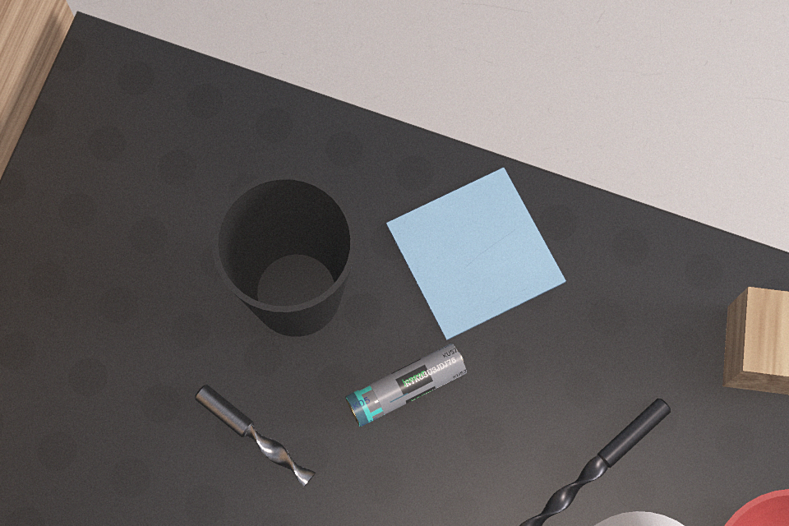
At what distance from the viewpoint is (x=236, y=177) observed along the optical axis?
2.639 ft

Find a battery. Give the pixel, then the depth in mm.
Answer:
[406,385], 755 mm

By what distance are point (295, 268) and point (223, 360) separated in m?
0.064

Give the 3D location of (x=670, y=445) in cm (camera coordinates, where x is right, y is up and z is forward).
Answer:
(15.0, -9.9, 76.6)

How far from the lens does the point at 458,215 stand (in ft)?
2.615

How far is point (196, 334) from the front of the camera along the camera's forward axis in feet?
2.560

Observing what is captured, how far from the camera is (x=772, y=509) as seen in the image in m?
0.744

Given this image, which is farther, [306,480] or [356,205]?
[356,205]

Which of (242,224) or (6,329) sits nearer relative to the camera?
(242,224)

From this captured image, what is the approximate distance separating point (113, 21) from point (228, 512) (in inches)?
44.78

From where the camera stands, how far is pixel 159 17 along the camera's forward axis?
177.4cm

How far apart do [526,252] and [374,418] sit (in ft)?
0.419

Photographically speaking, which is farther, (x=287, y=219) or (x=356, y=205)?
(x=356, y=205)

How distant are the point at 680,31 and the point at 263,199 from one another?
3.853ft

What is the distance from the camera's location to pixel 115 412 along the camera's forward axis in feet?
2.521

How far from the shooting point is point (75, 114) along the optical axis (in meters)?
0.814

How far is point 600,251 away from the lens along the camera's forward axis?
0.795 metres

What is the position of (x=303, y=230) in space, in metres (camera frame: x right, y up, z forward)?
(-0.049, 0.017, 0.754)
